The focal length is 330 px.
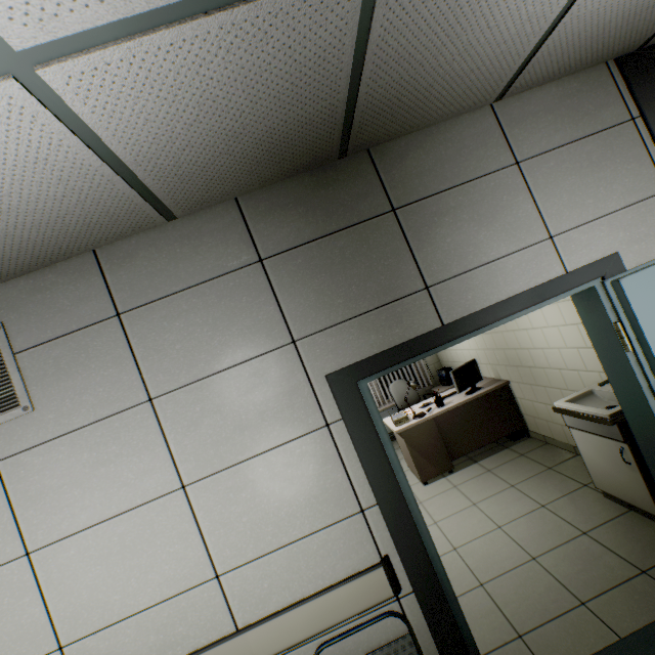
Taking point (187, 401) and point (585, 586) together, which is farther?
point (585, 586)

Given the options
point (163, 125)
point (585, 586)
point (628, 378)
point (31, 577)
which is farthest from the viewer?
point (585, 586)

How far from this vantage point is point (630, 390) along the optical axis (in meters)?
1.97

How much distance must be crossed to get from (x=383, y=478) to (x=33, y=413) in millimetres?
1858

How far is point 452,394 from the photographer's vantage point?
5.03 meters

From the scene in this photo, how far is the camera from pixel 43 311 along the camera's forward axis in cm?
174

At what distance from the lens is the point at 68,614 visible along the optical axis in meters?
1.64

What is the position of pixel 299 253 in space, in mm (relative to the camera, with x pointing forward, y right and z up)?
(1841, -158, 417)

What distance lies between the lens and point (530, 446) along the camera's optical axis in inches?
175

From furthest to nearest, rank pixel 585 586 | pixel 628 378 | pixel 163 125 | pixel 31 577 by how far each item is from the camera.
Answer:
pixel 585 586
pixel 628 378
pixel 31 577
pixel 163 125

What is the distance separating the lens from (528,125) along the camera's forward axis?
1980mm

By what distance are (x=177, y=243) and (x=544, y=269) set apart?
2.11m

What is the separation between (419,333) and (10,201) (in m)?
1.88

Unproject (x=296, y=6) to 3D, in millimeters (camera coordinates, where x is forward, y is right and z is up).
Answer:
(959, -91, 940)

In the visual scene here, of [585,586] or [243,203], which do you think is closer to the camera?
[243,203]

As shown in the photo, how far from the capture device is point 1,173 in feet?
3.60

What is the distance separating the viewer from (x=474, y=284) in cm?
189

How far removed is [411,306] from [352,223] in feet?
1.91

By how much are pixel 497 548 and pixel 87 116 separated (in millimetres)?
4095

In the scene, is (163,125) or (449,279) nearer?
(163,125)

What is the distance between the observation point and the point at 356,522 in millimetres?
1749

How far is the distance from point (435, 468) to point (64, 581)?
13.6ft

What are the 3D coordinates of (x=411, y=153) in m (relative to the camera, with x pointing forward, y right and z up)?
(1.92, 0.50, 1.03)
